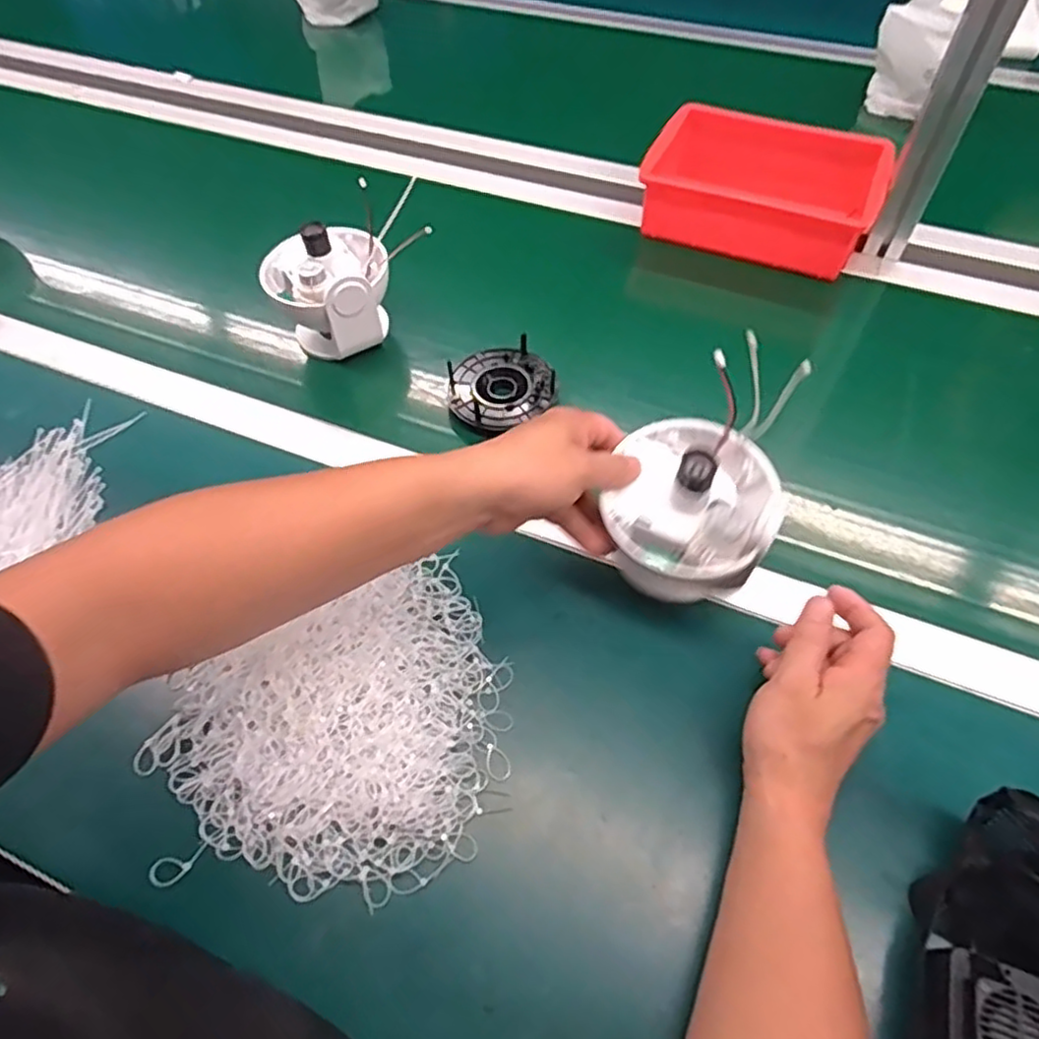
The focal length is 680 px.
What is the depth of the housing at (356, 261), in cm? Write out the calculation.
Edge pixels: (268, 297), (432, 227)
Actual size ≈ 17.4 cm
Size in pixels = √((432 - 268)² + (297 - 227)²) = 178 px
Depth = focal length · actual size / size in pixels = 680 · 17.4 / 178 = 66.5 cm
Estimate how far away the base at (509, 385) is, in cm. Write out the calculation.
Edge pixels: (448, 409), (554, 370)
Actual size ≈ 10.5 cm
Size in pixels = √((554 - 448)² + (409 - 370)²) = 113 px
Depth = focal length · actual size / size in pixels = 680 · 10.5 / 113 = 63.2 cm
